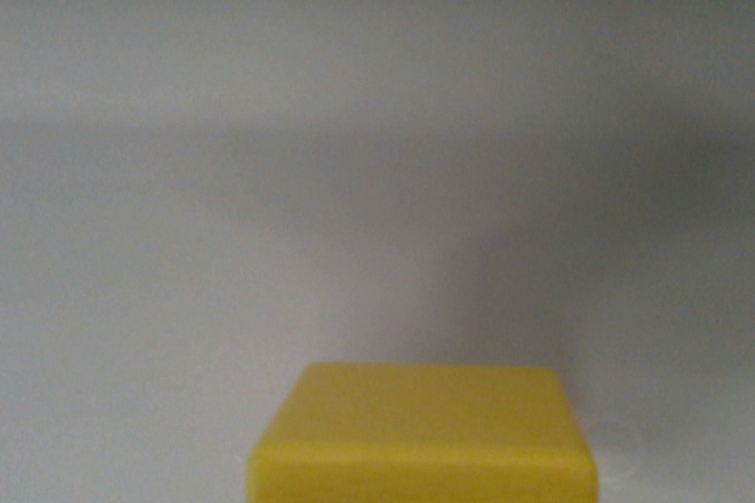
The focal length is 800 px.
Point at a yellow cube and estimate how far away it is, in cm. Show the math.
Position in the image: (421, 473)
Edge pixels: (248, 466), (594, 466)
Size in the image = 594 - 248 = 346 px
Real size ≈ 4.2 cm
Depth = focal length * real size / size in the image = 800 * 4.2 / 346 = 9.7 cm
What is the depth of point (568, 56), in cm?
15.8
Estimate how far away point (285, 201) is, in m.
0.167
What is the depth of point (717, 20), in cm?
15.4
